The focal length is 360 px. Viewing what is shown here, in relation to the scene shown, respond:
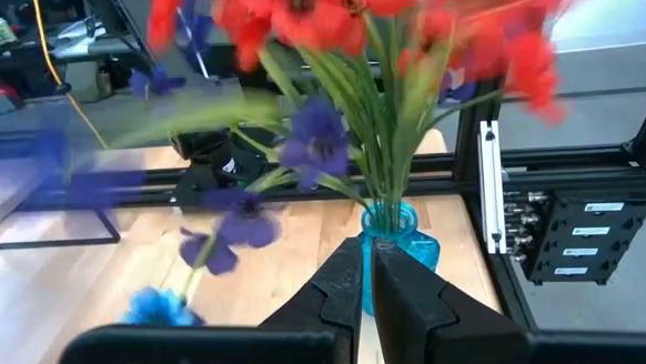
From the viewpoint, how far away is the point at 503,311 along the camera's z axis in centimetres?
35.5

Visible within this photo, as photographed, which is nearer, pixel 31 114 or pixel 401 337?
pixel 401 337

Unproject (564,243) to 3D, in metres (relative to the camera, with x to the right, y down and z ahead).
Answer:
(0.344, 0.088, 0.506)

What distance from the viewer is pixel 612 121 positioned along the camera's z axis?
1.989 m

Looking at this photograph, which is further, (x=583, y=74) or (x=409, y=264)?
(x=583, y=74)

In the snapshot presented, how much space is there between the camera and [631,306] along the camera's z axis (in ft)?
3.916

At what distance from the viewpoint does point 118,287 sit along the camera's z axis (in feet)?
1.422

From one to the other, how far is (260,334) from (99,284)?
0.502 metres

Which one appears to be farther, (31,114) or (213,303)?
(31,114)

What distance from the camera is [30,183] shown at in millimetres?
381

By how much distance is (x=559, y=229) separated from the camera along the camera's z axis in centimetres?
49.1

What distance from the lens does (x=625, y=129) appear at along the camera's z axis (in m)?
1.917

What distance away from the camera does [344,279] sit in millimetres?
75

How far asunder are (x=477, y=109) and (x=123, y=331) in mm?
438

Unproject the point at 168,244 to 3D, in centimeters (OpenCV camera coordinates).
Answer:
(-21.1, 8.5, 48.4)

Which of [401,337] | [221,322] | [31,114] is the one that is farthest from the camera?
[31,114]

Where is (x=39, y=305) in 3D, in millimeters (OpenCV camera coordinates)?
(-343, 150, 424)

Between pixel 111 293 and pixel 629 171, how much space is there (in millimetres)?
664

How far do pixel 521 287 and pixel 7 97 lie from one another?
14.357ft

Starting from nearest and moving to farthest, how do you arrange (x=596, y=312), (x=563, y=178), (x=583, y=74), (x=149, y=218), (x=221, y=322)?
1. (x=221, y=322)
2. (x=563, y=178)
3. (x=149, y=218)
4. (x=596, y=312)
5. (x=583, y=74)

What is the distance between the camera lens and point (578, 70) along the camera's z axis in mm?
2557

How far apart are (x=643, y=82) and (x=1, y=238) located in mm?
3167

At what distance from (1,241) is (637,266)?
1.835 metres
